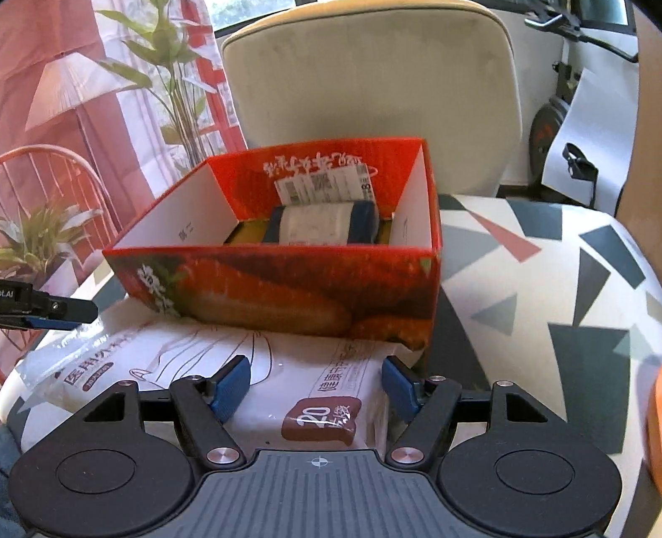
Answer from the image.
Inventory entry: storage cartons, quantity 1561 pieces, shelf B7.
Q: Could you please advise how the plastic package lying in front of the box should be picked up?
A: Please grip it gently around its middle, taking care not to tear the thin plastic.
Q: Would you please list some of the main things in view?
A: Box, plastic package, chair, patterned tablecloth, gripper
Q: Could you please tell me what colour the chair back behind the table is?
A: The chair back is cream or beige.
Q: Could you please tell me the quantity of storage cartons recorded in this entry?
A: 1561 pieces
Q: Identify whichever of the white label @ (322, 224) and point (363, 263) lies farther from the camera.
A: The white label @ (322, 224)
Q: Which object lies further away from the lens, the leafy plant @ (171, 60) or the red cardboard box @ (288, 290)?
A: The leafy plant
